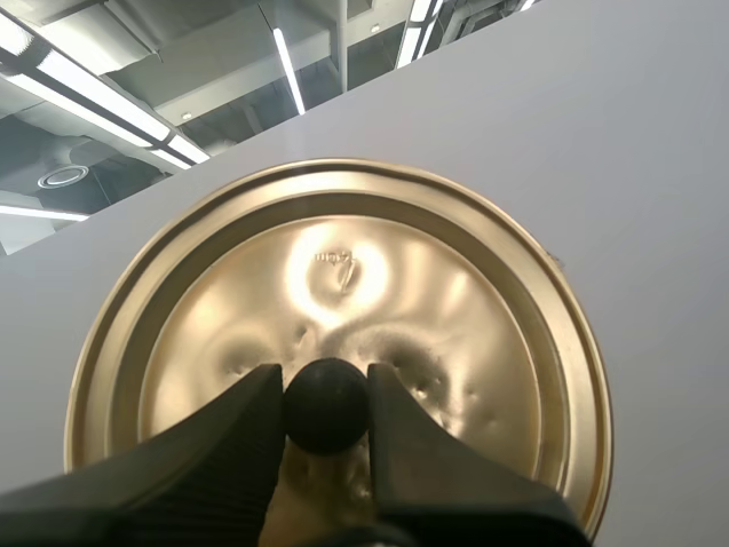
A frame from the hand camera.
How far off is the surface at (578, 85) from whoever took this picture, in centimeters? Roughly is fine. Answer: 19 cm
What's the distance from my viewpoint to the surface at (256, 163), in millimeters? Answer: 180 mm
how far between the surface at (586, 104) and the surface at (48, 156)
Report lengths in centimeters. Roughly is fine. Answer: 51 cm
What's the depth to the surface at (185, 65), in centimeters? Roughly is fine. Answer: 43 cm
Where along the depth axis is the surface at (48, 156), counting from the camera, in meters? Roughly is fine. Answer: 0.47 m
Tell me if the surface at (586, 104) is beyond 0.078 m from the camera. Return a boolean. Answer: true
